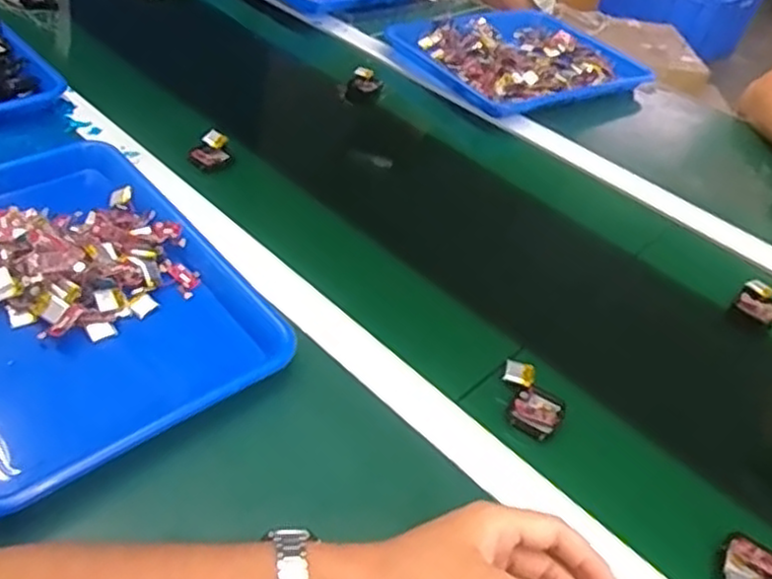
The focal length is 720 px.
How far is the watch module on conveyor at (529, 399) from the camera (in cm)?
54.7
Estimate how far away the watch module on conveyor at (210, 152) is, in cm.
76.1
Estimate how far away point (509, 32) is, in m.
1.006
